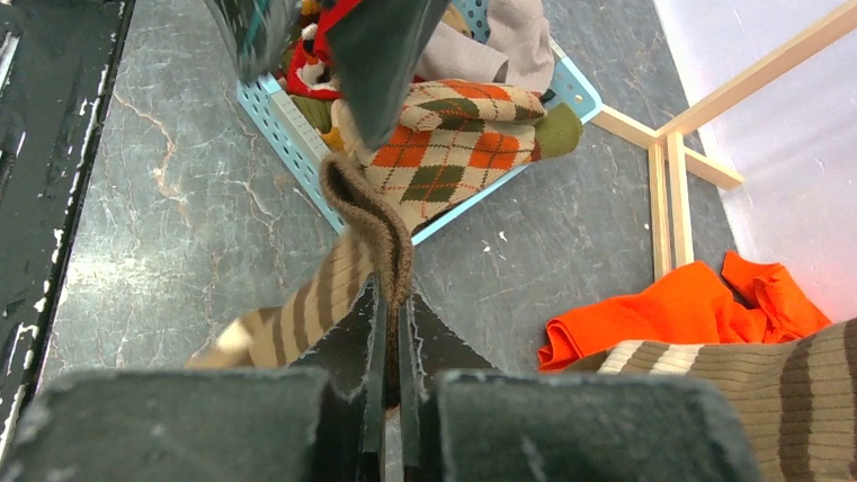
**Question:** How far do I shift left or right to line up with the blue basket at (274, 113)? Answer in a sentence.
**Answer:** The lateral shift required before the jaws line up with the blue basket at (274, 113) is 0.087 m left.

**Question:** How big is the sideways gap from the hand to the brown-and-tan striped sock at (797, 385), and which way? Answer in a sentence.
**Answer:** With respect to the gripper tips, the lateral displacement of the brown-and-tan striped sock at (797, 385) is 0.169 m right.

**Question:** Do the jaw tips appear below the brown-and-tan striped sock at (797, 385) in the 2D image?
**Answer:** No.

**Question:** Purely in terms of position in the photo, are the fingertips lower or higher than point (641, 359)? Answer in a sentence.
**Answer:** The fingertips are higher in the photo.

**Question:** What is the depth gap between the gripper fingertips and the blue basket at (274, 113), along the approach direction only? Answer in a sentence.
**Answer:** Only counting the approach direction, the blue basket at (274, 113) is forward of the fingertip plane by 0.198 m.

